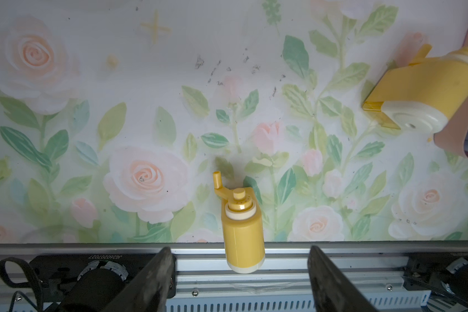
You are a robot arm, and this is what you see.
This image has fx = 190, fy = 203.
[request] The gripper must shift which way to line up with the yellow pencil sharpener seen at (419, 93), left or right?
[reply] right
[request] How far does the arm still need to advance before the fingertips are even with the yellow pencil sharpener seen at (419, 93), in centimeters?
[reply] 14.2
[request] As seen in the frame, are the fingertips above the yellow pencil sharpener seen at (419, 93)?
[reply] no
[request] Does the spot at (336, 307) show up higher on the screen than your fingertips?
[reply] no
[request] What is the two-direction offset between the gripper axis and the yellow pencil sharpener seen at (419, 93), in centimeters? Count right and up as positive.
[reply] [18.9, 5.1]
